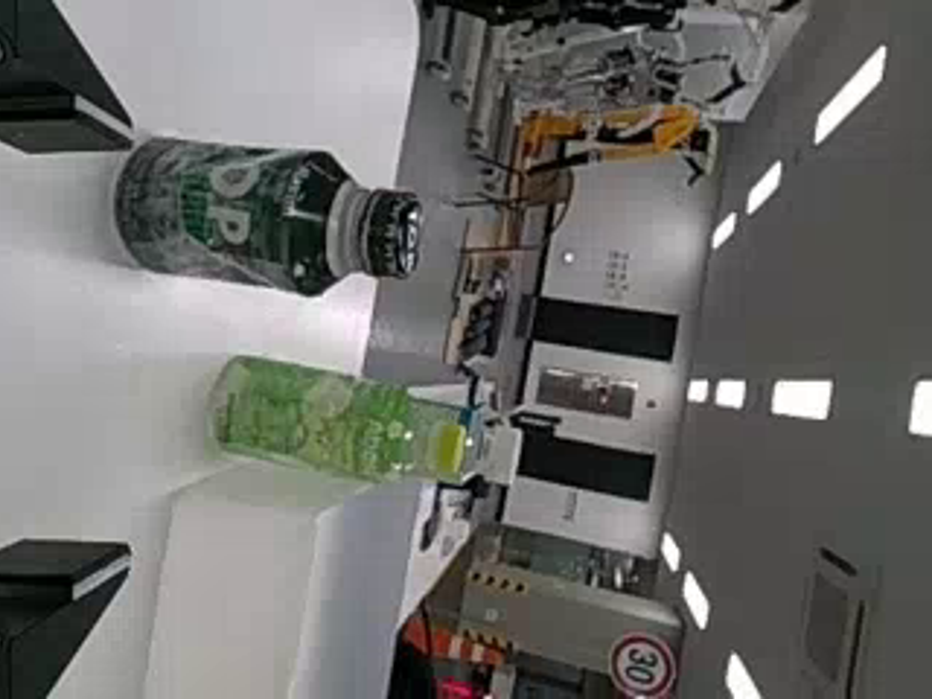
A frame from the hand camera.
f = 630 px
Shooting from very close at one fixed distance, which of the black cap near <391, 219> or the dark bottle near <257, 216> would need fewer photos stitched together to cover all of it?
The black cap

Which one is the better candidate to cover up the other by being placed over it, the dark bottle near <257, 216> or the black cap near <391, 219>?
The dark bottle

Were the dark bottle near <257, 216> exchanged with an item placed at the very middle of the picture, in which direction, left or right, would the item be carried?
Left

